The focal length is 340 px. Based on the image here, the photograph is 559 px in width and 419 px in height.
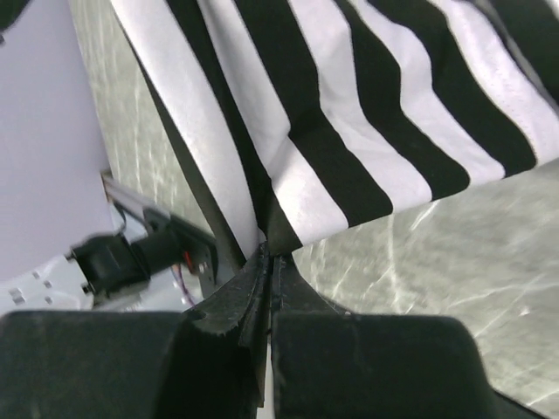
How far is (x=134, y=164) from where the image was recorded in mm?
574

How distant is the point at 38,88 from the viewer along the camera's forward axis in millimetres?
590

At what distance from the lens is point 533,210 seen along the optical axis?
192mm

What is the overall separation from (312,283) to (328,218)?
21.6 centimetres

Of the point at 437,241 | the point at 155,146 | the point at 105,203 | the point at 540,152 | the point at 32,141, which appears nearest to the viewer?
the point at 540,152

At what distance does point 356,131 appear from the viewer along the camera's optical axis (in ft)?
0.569

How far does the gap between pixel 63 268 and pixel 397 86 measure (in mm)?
430

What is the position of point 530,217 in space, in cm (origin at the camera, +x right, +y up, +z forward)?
(13.9, -0.6, 19.3)

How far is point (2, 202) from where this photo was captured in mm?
600

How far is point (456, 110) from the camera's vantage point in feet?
0.562

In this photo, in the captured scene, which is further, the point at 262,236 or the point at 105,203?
the point at 105,203

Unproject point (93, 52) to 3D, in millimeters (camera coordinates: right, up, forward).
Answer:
(-306, 247, 541)

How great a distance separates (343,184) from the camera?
0.157m

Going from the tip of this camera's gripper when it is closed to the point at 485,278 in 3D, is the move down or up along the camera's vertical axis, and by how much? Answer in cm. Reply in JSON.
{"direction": "down", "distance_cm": 2.8}

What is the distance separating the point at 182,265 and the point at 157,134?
8.36 inches

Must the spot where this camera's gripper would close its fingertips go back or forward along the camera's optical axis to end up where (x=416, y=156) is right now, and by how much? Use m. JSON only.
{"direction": "forward", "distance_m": 0.019}

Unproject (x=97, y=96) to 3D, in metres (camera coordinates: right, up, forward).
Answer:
(-0.328, 0.194, 0.591)

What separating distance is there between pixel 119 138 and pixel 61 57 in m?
0.186

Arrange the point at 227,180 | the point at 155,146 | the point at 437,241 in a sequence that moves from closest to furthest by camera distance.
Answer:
the point at 227,180
the point at 437,241
the point at 155,146

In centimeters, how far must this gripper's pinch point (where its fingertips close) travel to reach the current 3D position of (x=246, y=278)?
5.0

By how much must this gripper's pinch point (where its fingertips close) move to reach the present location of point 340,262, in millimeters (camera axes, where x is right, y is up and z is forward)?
(54, -31, 163)

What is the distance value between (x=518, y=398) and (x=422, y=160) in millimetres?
194

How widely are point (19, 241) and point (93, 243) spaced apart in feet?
1.043

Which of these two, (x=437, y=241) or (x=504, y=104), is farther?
(x=437, y=241)

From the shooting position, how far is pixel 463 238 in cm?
22.5

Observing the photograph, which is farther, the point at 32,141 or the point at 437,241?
the point at 32,141

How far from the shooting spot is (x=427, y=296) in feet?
0.851
